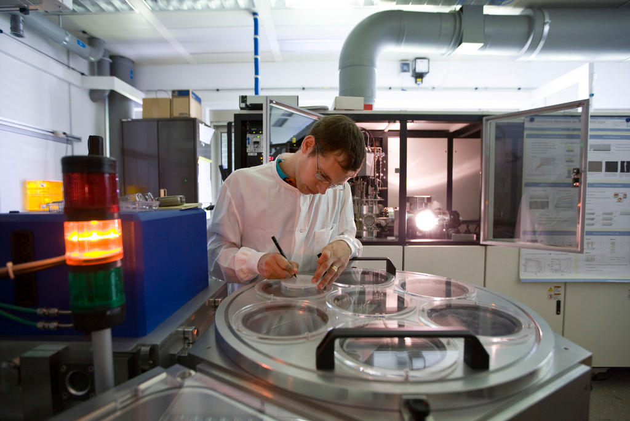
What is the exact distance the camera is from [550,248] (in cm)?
213

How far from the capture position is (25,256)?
20.9 inches

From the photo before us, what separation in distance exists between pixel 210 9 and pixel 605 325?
14.3 ft

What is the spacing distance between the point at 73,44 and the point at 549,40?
15.6ft

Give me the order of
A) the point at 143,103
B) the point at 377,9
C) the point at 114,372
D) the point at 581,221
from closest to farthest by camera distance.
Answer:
the point at 114,372 → the point at 581,221 → the point at 377,9 → the point at 143,103

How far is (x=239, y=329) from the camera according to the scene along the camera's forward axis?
1.82 feet

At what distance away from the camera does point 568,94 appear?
4.13 metres

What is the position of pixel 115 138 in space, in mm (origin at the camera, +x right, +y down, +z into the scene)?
(-2520, -901, 3908)

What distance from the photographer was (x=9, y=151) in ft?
9.47

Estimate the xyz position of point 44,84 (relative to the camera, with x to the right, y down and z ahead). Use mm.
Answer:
(-2859, -1327, 3273)

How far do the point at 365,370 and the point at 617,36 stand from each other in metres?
4.01

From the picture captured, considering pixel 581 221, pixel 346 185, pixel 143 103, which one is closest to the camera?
pixel 346 185

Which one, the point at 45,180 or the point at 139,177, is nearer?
the point at 45,180

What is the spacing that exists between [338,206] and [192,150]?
2928mm

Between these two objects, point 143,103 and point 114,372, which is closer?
point 114,372

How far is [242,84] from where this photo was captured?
4379 mm

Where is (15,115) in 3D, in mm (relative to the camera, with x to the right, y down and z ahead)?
(-2862, -906, 2961)

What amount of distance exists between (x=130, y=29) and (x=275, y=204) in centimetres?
358

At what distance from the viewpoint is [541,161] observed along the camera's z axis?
2.41 metres

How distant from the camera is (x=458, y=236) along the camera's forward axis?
239cm

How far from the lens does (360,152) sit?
995 millimetres

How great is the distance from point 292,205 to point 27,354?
2.95 feet

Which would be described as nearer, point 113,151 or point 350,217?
point 350,217
